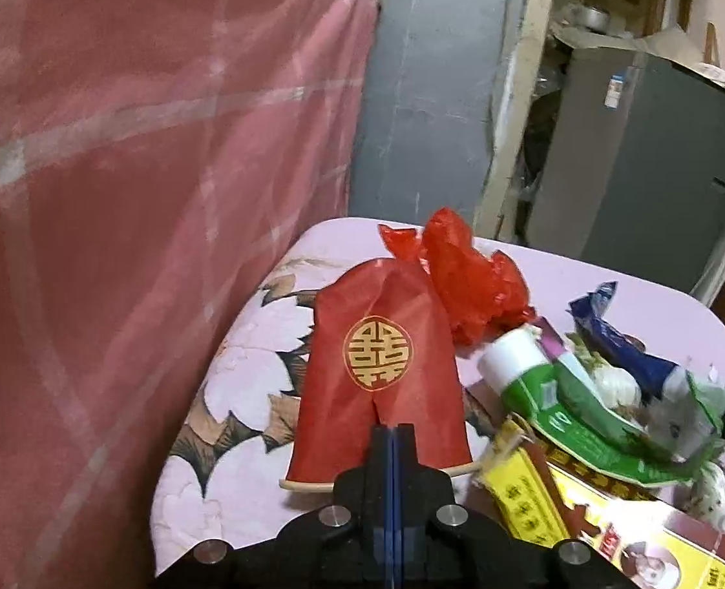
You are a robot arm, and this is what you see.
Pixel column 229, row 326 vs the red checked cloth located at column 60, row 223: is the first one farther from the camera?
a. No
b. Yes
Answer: b
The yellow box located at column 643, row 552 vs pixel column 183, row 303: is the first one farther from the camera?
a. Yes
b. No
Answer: b
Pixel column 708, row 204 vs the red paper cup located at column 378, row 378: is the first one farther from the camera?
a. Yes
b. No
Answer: a
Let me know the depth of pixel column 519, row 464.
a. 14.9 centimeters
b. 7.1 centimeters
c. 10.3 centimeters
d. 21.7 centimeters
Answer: c
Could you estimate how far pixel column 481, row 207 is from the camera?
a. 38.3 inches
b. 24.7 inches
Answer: b
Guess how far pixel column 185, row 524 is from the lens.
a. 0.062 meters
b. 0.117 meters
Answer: b
